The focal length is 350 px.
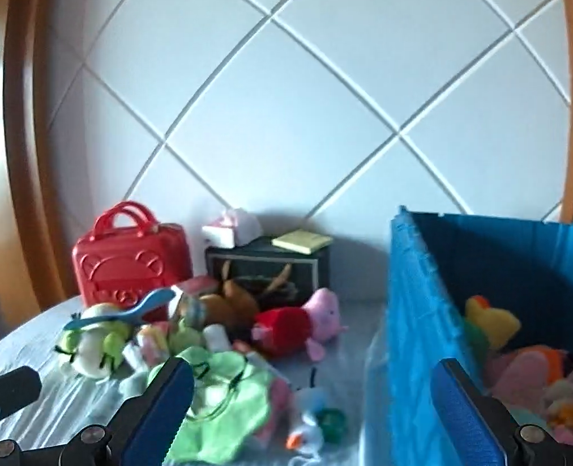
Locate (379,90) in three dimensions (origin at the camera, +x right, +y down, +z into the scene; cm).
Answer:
(20.7, -33.0, 73.6)

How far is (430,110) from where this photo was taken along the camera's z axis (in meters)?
0.724

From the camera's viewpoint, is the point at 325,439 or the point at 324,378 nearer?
the point at 325,439

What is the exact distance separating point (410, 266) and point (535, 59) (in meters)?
0.688

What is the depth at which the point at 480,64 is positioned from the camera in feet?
2.165

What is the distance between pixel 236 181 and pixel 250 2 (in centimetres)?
46.3

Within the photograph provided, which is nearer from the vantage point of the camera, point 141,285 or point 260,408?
point 260,408

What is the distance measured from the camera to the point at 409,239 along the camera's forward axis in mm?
435

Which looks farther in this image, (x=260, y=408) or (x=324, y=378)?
(x=324, y=378)

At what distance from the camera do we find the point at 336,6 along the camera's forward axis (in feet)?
2.271

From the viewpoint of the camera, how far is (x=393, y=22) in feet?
2.225

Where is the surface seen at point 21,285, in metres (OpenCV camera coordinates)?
(-0.943, 0.155, 0.963)

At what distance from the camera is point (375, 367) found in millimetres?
616

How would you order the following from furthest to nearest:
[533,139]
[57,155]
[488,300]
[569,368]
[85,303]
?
[57,155] → [85,303] → [533,139] → [488,300] → [569,368]

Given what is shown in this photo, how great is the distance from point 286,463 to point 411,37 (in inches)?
34.55

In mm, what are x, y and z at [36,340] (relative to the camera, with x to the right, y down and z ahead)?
(-683, 266, 733)

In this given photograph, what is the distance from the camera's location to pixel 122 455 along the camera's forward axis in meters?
0.063

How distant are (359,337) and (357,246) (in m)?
0.231

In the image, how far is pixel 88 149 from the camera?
0.928m

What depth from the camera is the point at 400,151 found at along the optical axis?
30.23 inches

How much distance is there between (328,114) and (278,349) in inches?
20.77

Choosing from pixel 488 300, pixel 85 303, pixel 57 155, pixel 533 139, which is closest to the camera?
pixel 488 300

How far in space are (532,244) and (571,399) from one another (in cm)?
32.7
